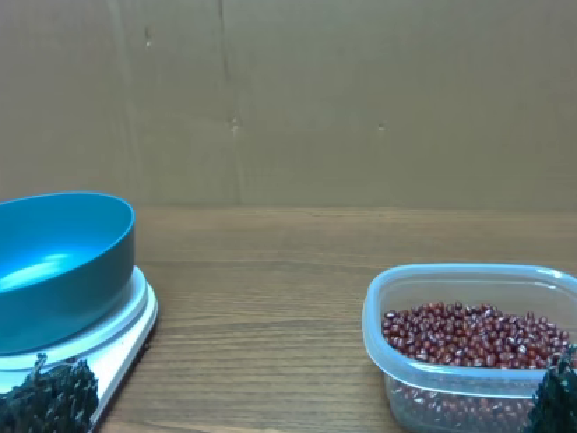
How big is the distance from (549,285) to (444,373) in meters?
0.14

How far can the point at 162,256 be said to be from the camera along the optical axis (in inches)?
20.85

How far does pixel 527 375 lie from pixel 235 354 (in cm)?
22.2

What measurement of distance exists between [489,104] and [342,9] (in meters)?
0.21

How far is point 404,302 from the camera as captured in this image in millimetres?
336

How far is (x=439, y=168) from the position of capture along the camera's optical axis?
0.59 metres

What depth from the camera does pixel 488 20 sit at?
50.9cm

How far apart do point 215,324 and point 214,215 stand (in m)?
0.24

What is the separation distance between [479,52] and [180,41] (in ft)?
1.19

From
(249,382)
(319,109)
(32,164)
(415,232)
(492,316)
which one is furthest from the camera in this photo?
(32,164)

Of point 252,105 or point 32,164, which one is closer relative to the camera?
point 252,105

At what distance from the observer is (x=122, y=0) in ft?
1.84

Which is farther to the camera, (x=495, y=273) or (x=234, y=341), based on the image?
(x=234, y=341)

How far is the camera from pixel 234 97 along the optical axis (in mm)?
590

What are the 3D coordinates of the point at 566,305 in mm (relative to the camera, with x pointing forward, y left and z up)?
(310, -200, -64)

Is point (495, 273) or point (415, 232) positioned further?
point (415, 232)

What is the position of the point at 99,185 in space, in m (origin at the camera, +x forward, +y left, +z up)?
(0.673, 0.270, 0.045)

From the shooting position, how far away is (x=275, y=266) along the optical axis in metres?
0.49

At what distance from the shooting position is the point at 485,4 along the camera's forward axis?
0.50 m

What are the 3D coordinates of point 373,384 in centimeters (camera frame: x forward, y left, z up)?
(33.1, -6.4, -12.5)

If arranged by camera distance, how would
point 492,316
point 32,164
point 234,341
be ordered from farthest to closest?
point 32,164
point 234,341
point 492,316

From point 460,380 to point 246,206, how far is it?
0.45 meters

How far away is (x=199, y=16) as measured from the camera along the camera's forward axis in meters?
0.56
